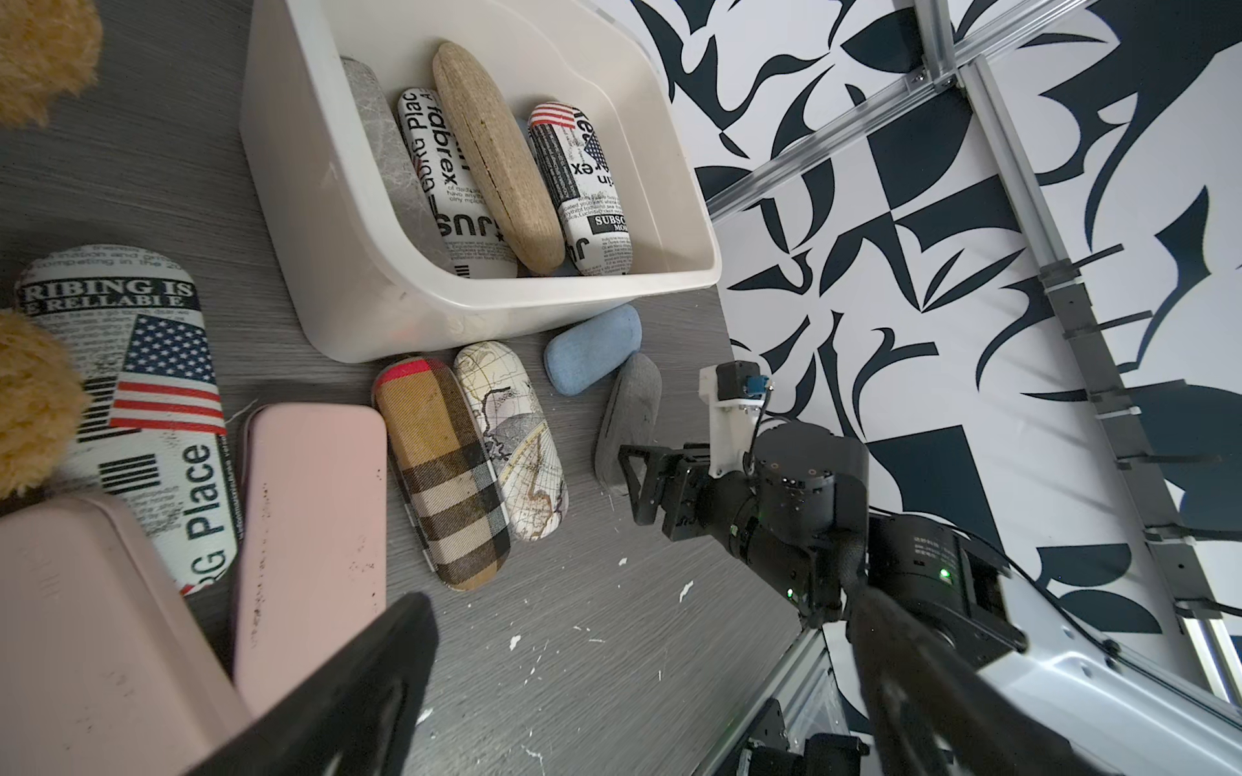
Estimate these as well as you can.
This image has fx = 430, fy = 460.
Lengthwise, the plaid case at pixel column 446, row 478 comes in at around sixteen centimetres.
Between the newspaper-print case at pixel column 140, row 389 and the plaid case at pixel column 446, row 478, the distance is fifteen centimetres.
